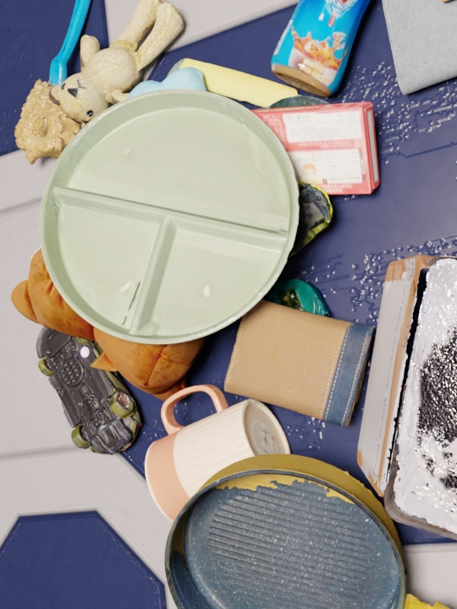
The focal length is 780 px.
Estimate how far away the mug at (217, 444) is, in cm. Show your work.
Edge pixels: (147, 486), (273, 414)
Physical size ≈ 13.1 cm
Size in pixels = √((273 - 147)² + (486 - 414)²) = 145 px
Depth = focal length · physical size / size in pixels = 780 · 13.1 / 145 = 70.5 cm
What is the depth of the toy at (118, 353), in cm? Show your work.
Edge pixels: (18, 283), (186, 374)
Physical size ≈ 18.1 cm
Size in pixels = √((186 - 18)² + (374 - 283)²) = 191 px
Depth = focal length · physical size / size in pixels = 780 · 18.1 / 191 = 73.9 cm
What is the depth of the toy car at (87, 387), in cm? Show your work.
Edge pixels: (49, 328), (108, 454)
Physical size ≈ 14.2 cm
Size in pixels = √((108 - 49)² + (454 - 328)²) = 139 px
Depth = focal length · physical size / size in pixels = 780 · 14.2 / 139 = 79.7 cm
